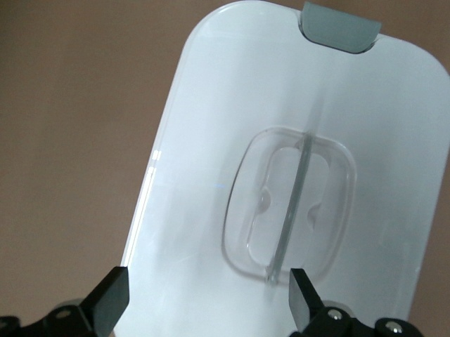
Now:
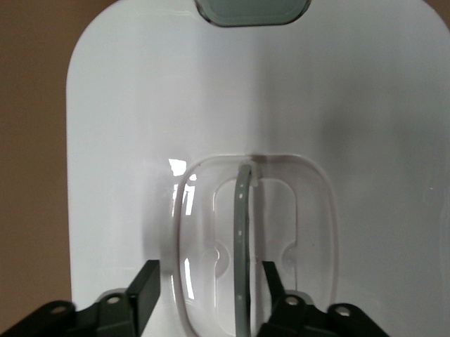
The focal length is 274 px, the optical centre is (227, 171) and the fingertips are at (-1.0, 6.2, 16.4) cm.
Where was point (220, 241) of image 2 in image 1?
[267, 188]
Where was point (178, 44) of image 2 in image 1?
[277, 43]
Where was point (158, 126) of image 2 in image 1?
[246, 95]
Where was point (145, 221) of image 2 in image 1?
[217, 158]
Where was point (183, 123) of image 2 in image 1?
[265, 98]
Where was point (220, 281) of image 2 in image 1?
[258, 218]
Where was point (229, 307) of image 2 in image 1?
[261, 240]
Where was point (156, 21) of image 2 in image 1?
[267, 22]
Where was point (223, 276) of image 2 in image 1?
[262, 215]
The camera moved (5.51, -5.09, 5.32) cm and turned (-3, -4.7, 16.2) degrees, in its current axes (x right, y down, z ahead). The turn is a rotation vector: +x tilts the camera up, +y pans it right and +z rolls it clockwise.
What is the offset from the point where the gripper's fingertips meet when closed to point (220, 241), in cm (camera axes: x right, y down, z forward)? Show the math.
In image 1: (267, 188)
Lens distortion: small
With the camera's turn undone = (267, 188) rotated by (3, 4.7, -16.2) degrees = (291, 159)
Disparity in y = 159 − 241 = -82 px
Pixels from centre = 159 − 171 = -12 px
Depth = (focal length × move down − pixels from centre × move ahead) / disparity = (274 × (-5.09) − (-12) × 5.32) / (-82) = (-1394.66 − (-63.84)) / (-82) = -1330.82 / (-82) = 16.2 cm
Right of the camera = (x − centre x) × depth / focal length = (220 − 227) × 16.2 / 274 = -0.4 cm
Down from the camera = (y − centre y) × depth / focal length = (241 − 171) × 16.2 / 274 = 4.1 cm
From the fingertips = (right, down, depth) − fingertips = (-0.4, 4.1, 16.2) − (-1.0, 6.2, 16.4) = (0.6, -2.1, -0.2) cm
Between the fingers? no
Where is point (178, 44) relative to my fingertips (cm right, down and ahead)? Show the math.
In image 1: (277, 43)
Lens distortion: small
With the camera's turn undone = (277, 43) rotated by (3, 4.7, -16.2) degrees = (260, 11)
Disparity in x = 260 − 178 = 82 px
Pixels from centre = 260 − 227 = 33 px
Depth = (focal length × move right − pixels from centre × move ahead) / disparity = (274 × 5.51 − 33 × 5.32) / 82 = (1509.74 − 175.56) / 82 = 1334.18 / 82 = 16.3 cm
Right of the camera = (x − centre x) × depth / focal length = (178 − 227) × 16.3 / 274 = -2.9 cm
Down from the camera = (y − centre y) × depth / focal length = (44 − 171) × 16.3 / 274 = -7.6 cm
From the fingertips = (right, down, depth) − fingertips = (-2.9, -7.6, 16.3) − (-1.0, 6.2, 16.4) = (-1.9, -13.8, -0.1) cm
Between the fingers? no
